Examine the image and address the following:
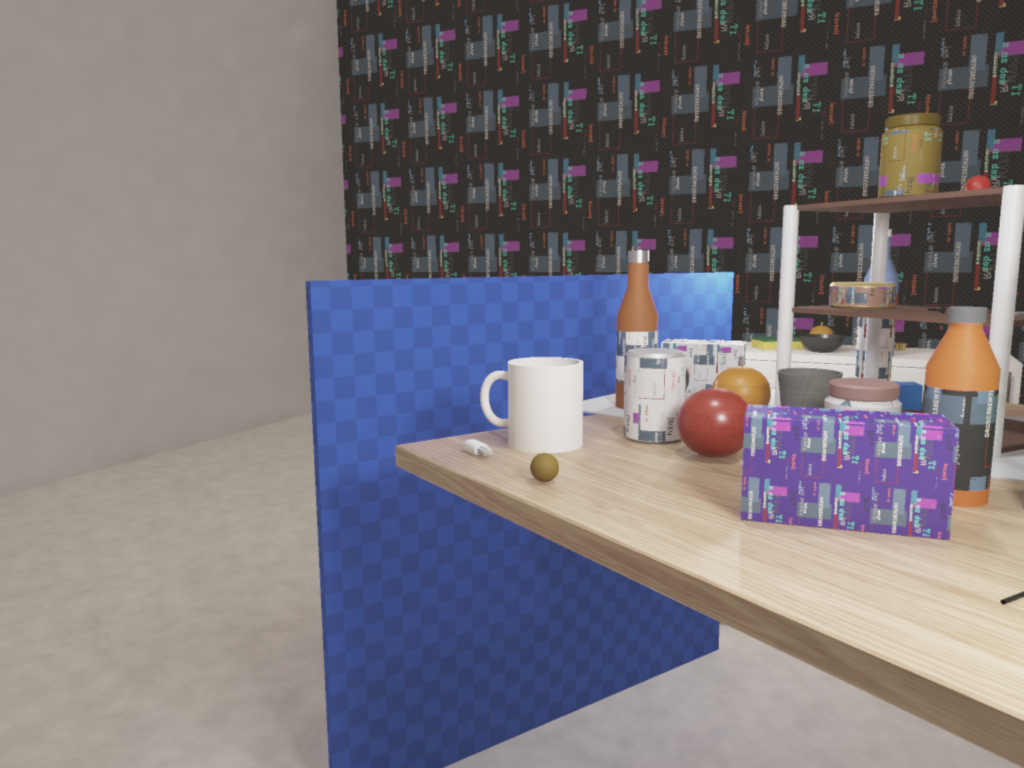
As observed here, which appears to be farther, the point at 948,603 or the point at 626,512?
the point at 626,512

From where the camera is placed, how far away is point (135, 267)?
3371 millimetres

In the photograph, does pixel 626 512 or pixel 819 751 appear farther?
pixel 819 751

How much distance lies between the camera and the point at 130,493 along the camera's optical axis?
2937 millimetres

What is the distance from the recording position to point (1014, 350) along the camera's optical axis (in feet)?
10.668

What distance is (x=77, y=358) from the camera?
315.4 centimetres

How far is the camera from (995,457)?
2.762 feet

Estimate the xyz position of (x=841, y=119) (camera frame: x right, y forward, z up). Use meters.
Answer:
(1.468, 3.409, 1.178)

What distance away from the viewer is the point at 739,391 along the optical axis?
1011 millimetres

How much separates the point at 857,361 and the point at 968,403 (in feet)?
1.960

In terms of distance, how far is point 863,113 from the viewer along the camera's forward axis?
3.368 metres

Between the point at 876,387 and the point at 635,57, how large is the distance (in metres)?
3.422

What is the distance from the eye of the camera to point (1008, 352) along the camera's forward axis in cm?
82.4

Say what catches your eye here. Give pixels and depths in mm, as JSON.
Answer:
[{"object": "ball", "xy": [544, 467], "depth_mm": 754}, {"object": "plug", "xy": [477, 448], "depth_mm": 870}]

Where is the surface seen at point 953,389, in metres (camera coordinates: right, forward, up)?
(0.389, 0.674, -0.005)

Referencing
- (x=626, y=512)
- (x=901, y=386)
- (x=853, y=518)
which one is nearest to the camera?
(x=853, y=518)

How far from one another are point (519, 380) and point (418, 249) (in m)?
3.697

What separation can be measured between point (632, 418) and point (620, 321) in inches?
9.07
